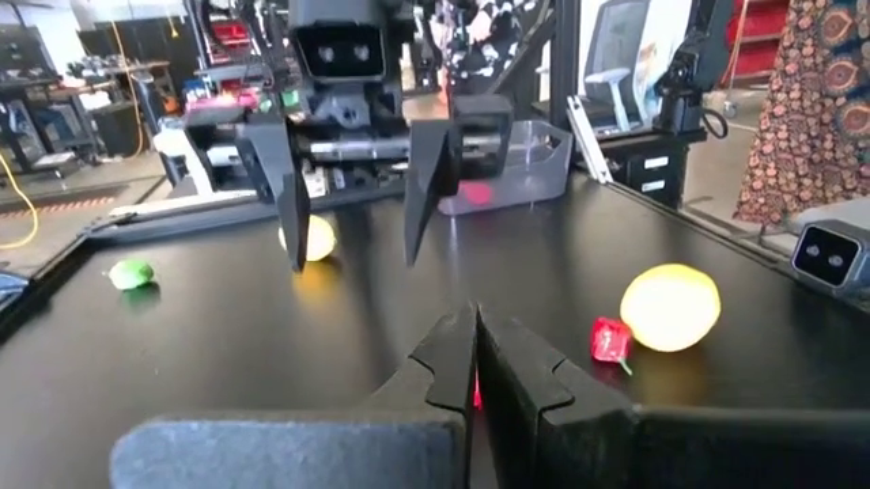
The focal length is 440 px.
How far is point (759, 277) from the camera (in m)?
0.389
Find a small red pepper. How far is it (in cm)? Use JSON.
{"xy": [612, 332], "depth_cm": 30.5}
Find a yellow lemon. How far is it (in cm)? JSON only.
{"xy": [672, 304], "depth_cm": 29.8}
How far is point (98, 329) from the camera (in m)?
0.418
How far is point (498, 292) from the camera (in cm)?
40.6
